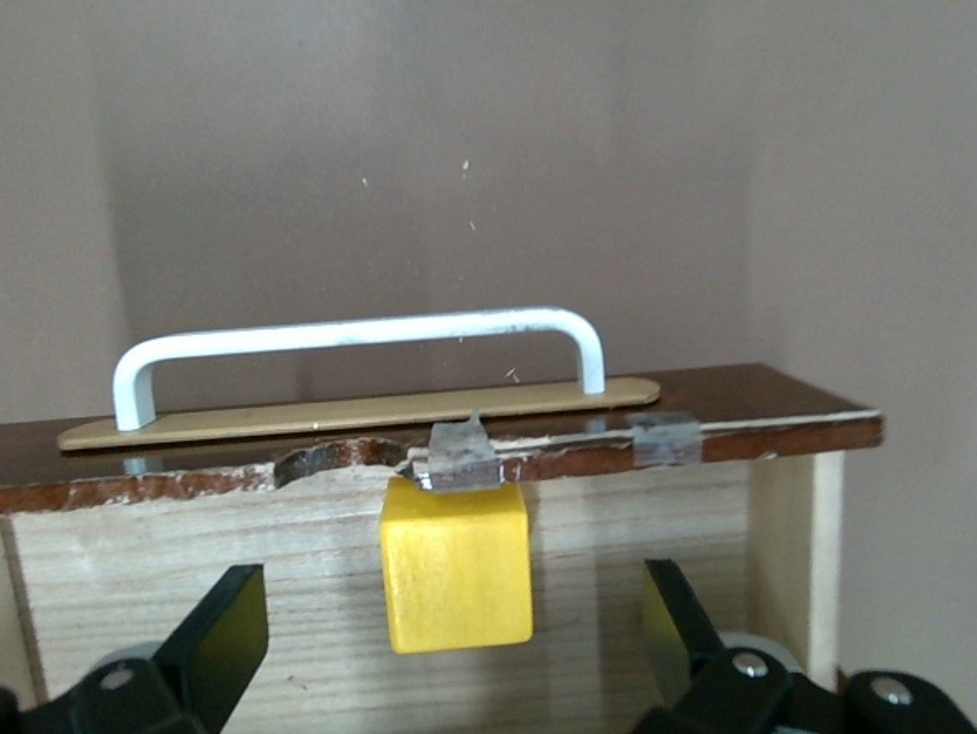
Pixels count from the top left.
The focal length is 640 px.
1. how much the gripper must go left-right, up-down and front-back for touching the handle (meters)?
Getting the fingertips onto the handle requires moving 0.110 meters left, 0.033 meters up and 0.054 meters forward.
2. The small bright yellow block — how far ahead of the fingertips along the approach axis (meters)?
The approach-axis offset between the TCP and the small bright yellow block is 0.039 meters.
